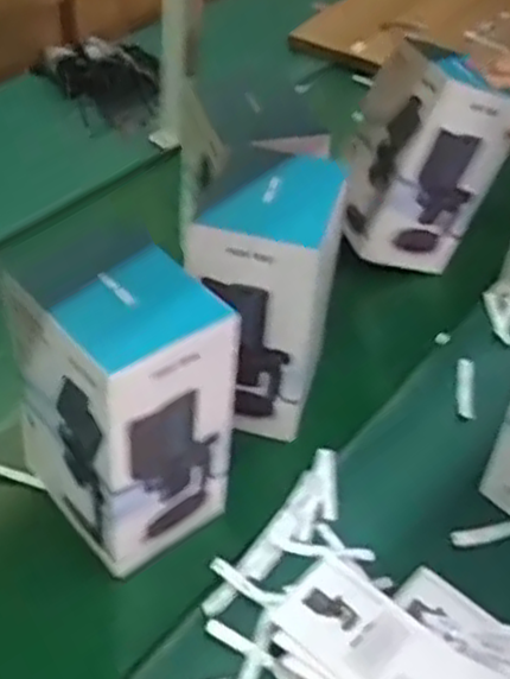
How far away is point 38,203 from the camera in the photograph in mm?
1259

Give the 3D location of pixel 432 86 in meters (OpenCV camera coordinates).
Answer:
(0.194, -0.278, 0.928)

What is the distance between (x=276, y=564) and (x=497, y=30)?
1.171 m

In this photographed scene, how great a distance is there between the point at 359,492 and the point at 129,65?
2.485ft

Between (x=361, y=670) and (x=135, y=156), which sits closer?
(x=361, y=670)

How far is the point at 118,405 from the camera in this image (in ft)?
1.958

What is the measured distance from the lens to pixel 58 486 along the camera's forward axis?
2.463 ft

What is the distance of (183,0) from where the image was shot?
111.3cm

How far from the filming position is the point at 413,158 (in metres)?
0.960

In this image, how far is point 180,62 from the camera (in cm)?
115.8

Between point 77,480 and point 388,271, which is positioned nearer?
point 77,480

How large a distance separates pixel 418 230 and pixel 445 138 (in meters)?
0.122

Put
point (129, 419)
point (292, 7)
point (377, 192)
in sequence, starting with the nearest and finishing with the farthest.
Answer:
point (129, 419) < point (377, 192) < point (292, 7)

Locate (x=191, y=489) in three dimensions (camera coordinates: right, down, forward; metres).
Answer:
(-0.054, 0.125, 0.726)

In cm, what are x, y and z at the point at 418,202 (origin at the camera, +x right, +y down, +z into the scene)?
(18.9, -15.9, 98.8)

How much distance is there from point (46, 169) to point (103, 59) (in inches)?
8.64

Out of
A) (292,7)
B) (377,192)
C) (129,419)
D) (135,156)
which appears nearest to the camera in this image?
(129,419)

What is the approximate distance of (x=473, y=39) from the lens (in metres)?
1.576

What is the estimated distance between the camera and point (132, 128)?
1.288m

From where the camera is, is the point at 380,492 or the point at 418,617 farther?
the point at 380,492

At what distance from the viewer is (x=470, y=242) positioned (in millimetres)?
1043

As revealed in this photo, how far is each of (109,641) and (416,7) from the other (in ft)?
4.467

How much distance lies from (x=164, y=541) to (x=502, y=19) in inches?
47.09
